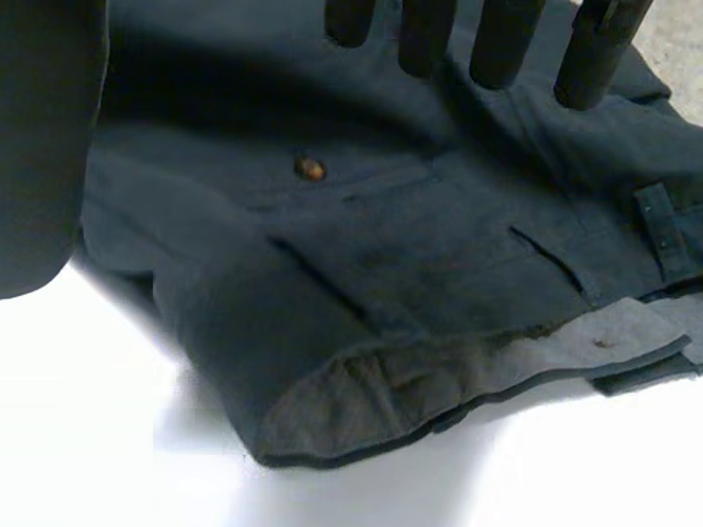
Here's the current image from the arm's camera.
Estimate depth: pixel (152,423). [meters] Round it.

0.26 m

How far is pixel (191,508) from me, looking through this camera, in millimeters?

240 mm

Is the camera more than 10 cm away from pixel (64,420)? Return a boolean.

true

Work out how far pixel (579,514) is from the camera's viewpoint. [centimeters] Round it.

27 cm

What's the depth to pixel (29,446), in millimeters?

249 mm

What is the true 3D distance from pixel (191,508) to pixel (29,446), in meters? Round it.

0.08 m

